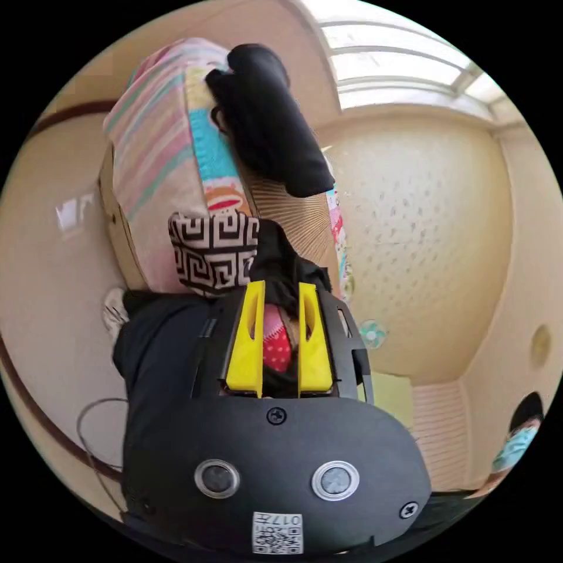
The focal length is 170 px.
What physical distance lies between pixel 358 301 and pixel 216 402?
2.070 m

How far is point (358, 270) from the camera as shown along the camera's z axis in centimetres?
173.8

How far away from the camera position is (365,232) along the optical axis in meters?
1.548

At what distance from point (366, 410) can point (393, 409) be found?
8.939 ft

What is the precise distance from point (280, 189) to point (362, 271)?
5.445ft

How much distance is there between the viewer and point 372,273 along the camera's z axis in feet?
5.571

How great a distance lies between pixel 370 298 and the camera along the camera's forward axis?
1.825 metres

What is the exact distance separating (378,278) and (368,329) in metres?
0.603

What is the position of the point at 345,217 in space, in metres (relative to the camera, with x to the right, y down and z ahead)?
(0.632, -0.723, 1.558)

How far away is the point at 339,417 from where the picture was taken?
0.044 metres

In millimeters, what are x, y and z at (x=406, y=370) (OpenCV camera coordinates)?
(1982, 1334, 2046)

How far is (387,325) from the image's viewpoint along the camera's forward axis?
66.66 inches

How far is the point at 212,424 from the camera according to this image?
0.041 m

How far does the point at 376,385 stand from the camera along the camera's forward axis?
78.89 inches

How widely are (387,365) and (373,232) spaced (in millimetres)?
1996

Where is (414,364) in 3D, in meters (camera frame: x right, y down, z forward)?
(2.045, 1.204, 1.957)

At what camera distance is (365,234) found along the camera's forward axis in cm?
155.8
